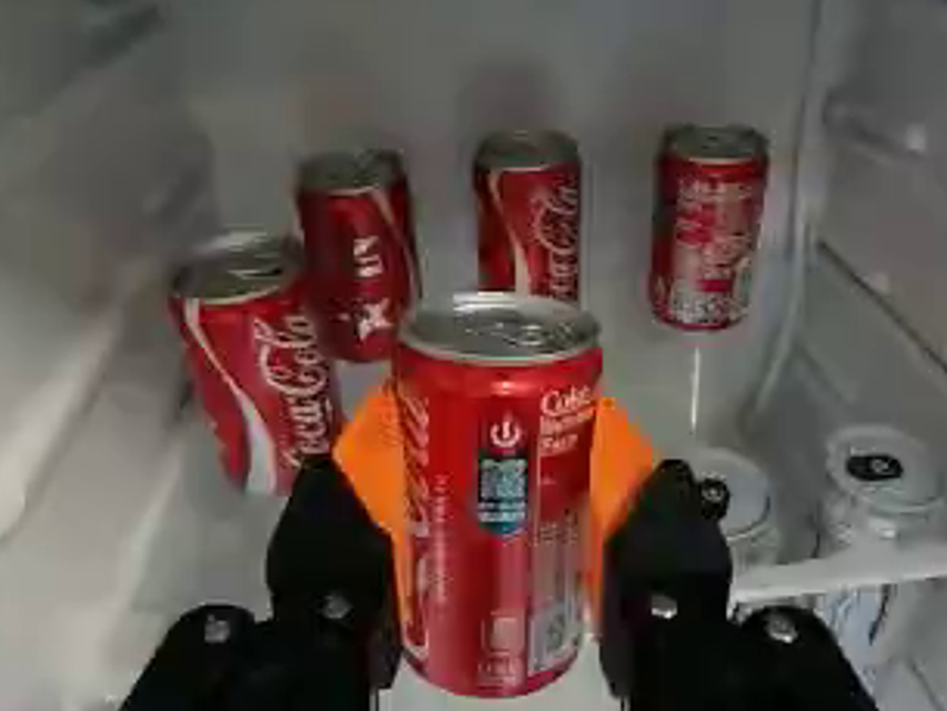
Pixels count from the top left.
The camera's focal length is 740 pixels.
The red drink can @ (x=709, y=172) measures 5.4 cm across.
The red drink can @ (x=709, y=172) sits 36.6 cm from the camera.
